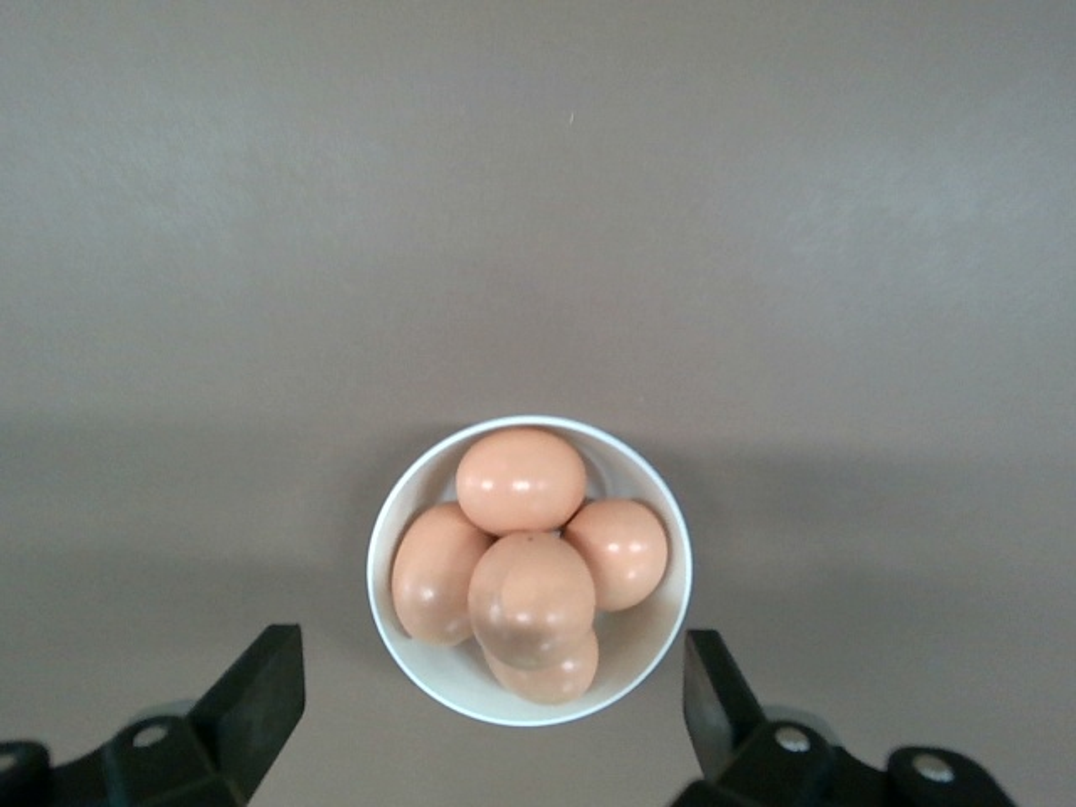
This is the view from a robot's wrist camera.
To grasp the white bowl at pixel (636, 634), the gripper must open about 11.9 centimeters.
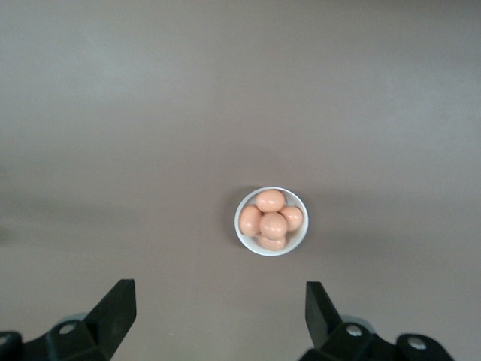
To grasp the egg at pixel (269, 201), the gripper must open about 4.8 centimeters.
